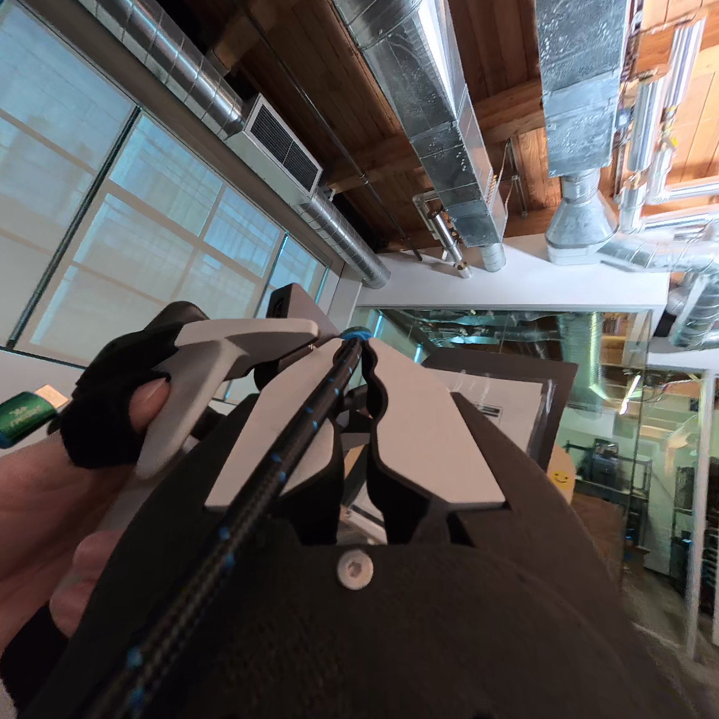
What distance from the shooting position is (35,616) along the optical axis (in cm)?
10.5

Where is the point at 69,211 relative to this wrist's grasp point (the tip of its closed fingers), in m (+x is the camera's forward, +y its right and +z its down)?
(1.994, -2.058, -1.046)

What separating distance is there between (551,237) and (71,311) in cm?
375.0

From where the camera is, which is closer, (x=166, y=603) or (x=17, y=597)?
(x=166, y=603)

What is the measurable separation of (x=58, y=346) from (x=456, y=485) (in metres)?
3.03

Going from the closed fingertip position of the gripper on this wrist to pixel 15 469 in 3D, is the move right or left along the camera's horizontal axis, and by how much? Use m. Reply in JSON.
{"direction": "left", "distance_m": 0.123}

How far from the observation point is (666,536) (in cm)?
428.5

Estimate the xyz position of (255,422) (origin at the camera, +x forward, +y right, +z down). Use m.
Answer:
(0.084, -0.029, 0.018)

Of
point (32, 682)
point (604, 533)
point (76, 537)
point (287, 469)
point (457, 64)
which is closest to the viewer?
point (287, 469)

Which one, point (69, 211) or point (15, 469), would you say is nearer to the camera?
point (15, 469)

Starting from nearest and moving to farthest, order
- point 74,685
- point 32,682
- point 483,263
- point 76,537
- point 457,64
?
point 74,685 < point 32,682 < point 76,537 < point 457,64 < point 483,263

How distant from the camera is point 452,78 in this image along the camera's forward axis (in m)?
1.58

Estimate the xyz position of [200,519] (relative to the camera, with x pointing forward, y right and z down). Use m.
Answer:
(0.062, -0.032, 0.033)

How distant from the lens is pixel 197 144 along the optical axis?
2663mm

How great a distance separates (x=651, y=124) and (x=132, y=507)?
7.907 feet

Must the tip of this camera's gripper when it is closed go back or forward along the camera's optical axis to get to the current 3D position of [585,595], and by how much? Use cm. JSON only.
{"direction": "back", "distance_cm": 9.5}

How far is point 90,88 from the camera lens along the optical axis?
7.082ft

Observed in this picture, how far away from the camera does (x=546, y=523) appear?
6.0 cm

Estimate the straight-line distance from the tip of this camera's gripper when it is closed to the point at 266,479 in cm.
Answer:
8.8

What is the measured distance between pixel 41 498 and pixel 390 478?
0.14 meters

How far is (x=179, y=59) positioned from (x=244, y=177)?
45.09 inches

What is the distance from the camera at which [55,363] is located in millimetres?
2129

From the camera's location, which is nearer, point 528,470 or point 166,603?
point 166,603

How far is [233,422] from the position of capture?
0.278ft

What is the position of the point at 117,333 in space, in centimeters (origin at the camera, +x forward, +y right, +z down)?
(242.6, -194.7, -21.2)

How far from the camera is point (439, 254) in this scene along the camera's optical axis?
351.4cm

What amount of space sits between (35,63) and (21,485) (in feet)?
10.95
